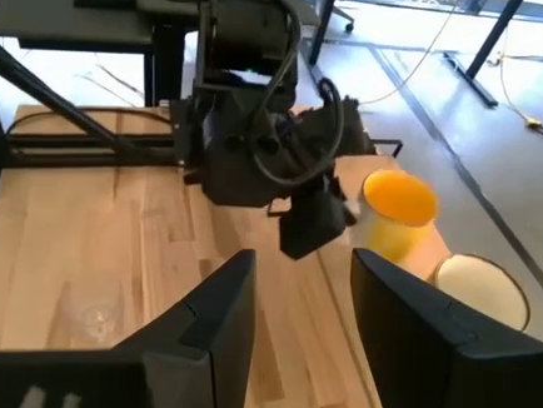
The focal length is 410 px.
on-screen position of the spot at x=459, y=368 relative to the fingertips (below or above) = Below
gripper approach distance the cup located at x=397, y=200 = 0.33 m
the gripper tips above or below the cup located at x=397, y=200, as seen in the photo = Below
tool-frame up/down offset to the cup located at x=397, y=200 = Down 0.11 m
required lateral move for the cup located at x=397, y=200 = Right
